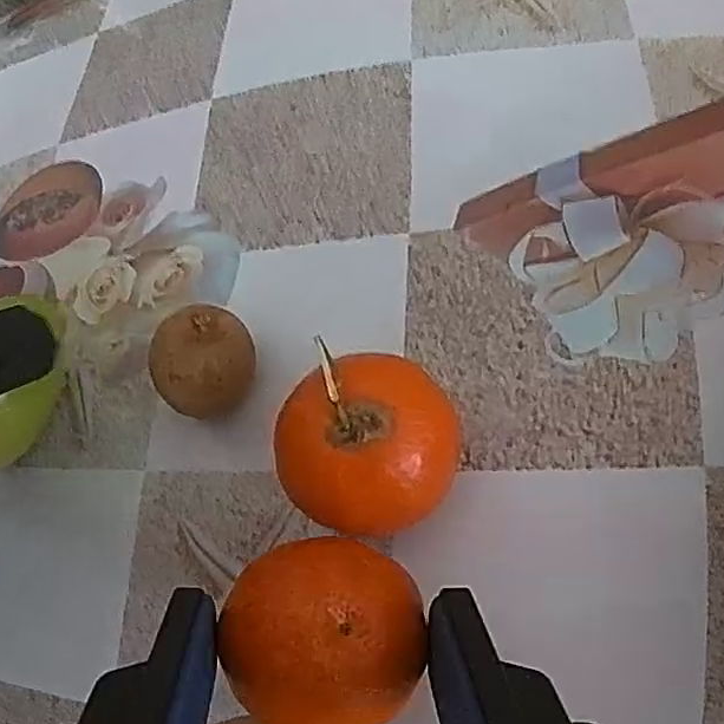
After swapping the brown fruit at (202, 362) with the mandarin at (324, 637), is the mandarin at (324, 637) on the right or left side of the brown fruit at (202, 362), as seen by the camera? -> left
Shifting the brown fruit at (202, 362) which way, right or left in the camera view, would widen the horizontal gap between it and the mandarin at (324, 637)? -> left
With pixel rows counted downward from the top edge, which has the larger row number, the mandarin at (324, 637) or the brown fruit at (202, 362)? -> the mandarin
